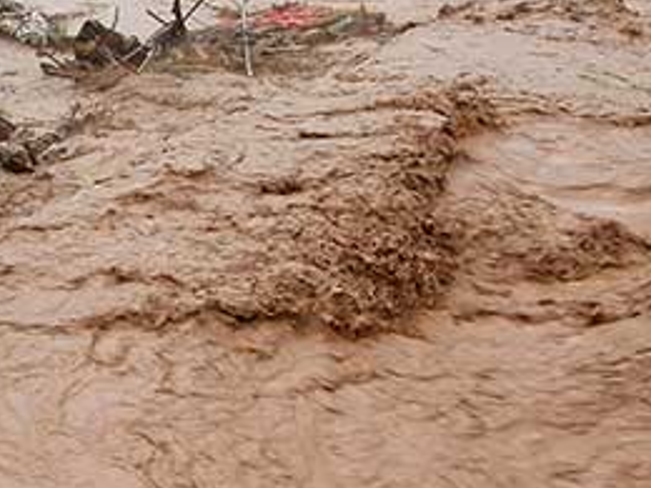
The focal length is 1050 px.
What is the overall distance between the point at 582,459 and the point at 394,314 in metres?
1.86

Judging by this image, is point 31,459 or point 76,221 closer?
point 31,459

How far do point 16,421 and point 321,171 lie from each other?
3.84 meters

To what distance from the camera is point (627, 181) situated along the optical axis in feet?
30.1

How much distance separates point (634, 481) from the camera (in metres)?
5.54

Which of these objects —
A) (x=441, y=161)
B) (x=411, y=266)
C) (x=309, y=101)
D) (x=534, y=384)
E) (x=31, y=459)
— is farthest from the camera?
(x=309, y=101)

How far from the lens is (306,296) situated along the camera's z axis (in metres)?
7.06

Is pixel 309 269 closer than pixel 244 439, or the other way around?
pixel 244 439

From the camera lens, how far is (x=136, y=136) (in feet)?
37.6

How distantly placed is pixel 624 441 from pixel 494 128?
4956 mm

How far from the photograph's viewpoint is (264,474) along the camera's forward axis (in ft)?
17.8

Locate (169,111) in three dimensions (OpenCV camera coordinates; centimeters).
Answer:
(-185, -157, 1230)

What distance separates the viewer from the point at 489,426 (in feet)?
19.8

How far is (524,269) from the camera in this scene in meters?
7.89

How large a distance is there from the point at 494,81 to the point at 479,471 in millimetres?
6695

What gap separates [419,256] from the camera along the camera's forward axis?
783cm

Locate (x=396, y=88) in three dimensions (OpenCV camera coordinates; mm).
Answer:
(682, -1580, 11144)

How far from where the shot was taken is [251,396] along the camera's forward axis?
617 cm

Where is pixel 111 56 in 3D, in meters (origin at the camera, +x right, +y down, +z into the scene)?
(-2.97, -2.62, 14.38)

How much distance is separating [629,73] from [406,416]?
7.02m

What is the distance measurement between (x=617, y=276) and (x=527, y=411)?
1.92m

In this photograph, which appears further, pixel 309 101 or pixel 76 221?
pixel 309 101

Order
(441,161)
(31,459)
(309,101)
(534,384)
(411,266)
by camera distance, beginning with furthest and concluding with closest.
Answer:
(309,101), (441,161), (411,266), (534,384), (31,459)
